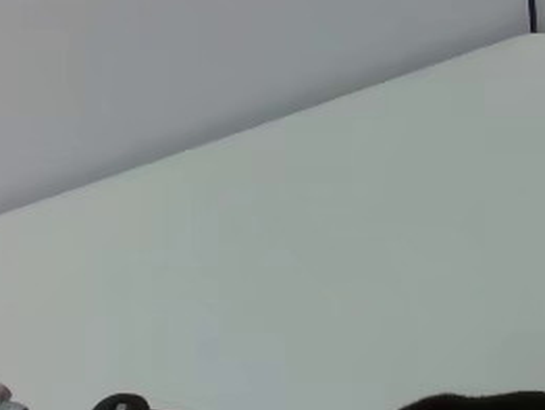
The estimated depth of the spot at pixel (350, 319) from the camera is 635 mm.
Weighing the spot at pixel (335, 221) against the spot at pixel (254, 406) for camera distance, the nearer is the spot at pixel (254, 406).
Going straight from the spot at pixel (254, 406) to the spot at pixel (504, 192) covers 201 mm.
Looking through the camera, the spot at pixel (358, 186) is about 732 mm away.
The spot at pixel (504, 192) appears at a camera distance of 699 mm.
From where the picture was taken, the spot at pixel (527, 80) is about 796 mm away.
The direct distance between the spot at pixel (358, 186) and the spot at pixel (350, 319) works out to 120 mm.
